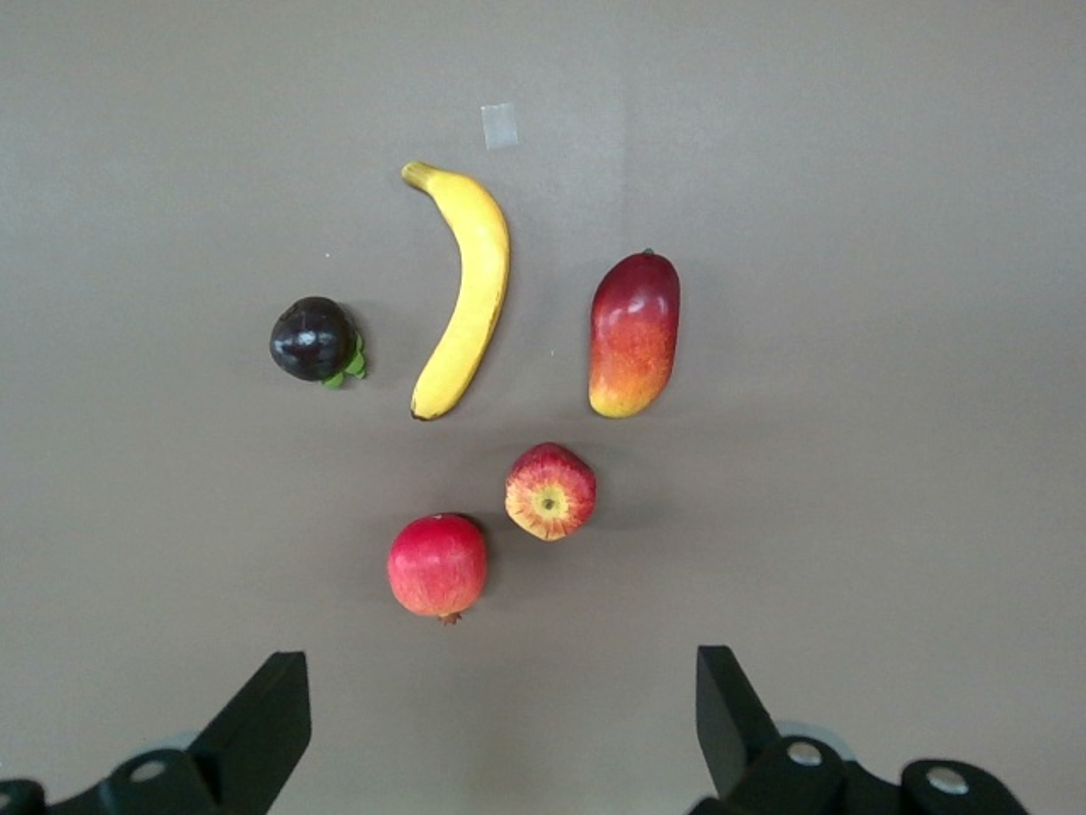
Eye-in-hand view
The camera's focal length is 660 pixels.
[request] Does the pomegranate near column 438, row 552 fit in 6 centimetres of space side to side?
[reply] No.
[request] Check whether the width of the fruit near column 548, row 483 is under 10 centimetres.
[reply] Yes.
